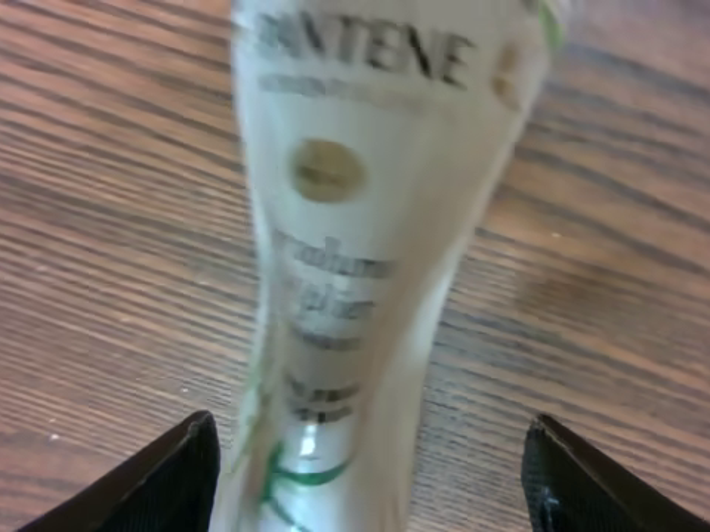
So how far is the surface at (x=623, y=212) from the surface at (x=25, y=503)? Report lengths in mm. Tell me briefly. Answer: Straight line: 218 mm.
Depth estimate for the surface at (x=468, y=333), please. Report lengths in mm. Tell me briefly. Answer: It's 120 mm away.
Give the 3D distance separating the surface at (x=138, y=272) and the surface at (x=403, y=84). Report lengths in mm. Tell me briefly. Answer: My estimate is 85 mm.
